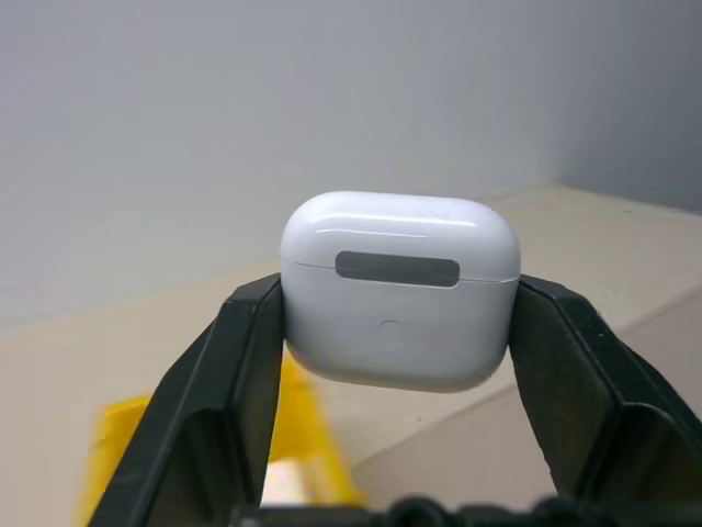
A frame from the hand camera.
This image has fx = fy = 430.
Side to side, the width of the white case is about forty-seven millimetres.
